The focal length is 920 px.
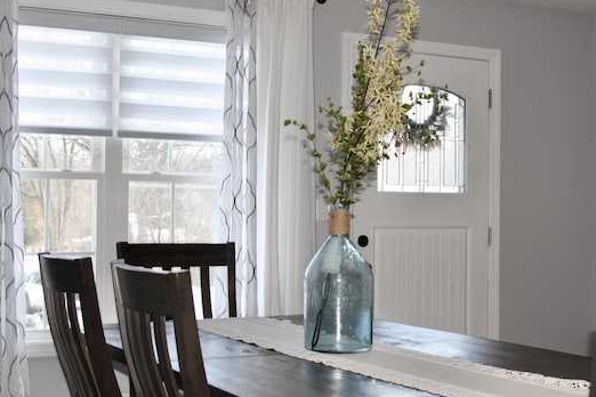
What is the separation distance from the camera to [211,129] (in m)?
4.51

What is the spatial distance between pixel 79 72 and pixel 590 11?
319cm

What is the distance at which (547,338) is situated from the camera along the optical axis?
5.50 meters

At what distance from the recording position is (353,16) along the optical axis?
487 cm

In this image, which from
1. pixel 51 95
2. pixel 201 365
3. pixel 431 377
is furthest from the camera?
pixel 51 95

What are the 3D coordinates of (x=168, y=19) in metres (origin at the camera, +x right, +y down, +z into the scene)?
(-0.62, -0.86, 4.42)

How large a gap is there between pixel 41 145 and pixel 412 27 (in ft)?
6.76

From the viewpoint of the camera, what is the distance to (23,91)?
13.6ft

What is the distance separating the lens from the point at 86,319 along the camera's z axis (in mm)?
2134

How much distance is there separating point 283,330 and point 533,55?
330 centimetres

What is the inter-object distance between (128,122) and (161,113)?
0.55 ft

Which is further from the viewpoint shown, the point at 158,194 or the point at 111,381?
the point at 158,194

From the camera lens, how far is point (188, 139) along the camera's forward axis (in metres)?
4.47

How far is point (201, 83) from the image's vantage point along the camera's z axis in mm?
4492

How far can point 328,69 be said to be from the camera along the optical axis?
189 inches

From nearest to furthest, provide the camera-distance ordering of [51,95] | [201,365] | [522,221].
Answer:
1. [201,365]
2. [51,95]
3. [522,221]

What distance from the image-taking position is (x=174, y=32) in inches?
175

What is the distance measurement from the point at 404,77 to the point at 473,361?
115 inches

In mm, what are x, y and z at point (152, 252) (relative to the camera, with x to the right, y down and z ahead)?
(-519, 193, 3277)

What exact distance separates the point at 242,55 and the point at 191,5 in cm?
35

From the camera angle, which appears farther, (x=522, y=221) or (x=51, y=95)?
(x=522, y=221)

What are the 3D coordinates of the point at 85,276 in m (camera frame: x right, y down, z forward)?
(-0.49, 0.18, 2.12)
